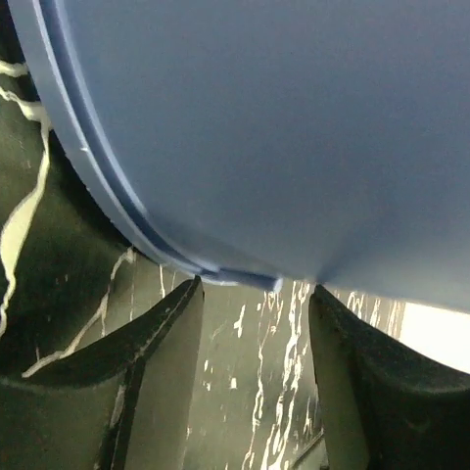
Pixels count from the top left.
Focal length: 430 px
| claw tip to the blue container at (418, 149) distance (mm) | 87 |
